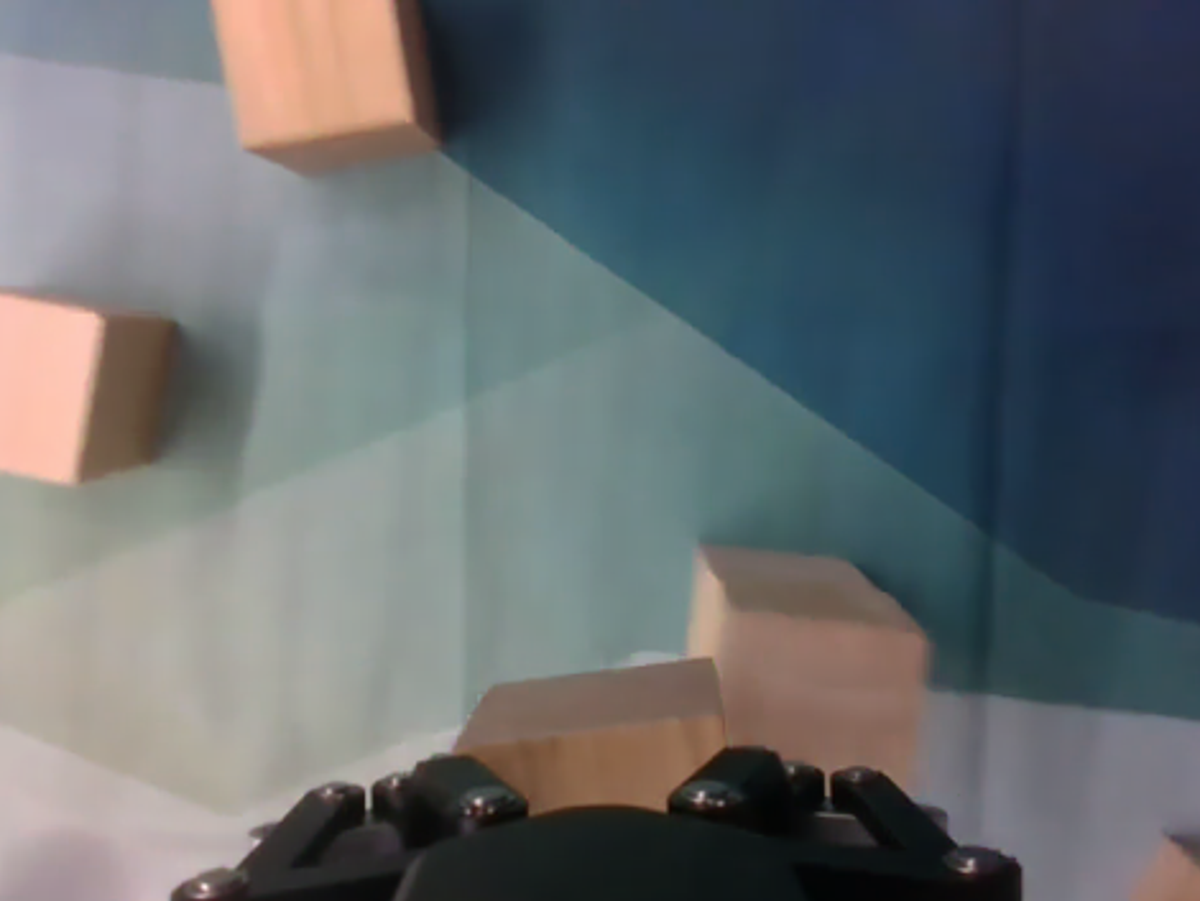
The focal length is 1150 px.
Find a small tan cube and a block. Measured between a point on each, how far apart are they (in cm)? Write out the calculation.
Small tan cube: pixel (322, 54), depth ≈ 38.6 cm
Block: pixel (39, 371), depth ≈ 40.0 cm
Offset across the image ≈ 14.6 cm
Depth offset = 40.0 - 38.6 = 1.4 cm
Straight-line distance = sqrt(offset across the image^2 + depth offset^2) = sqrt(14.6^2 + 1.4^2) = 14.7 cm
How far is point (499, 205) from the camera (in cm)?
44.7
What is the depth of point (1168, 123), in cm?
43.9
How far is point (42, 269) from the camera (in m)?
0.452
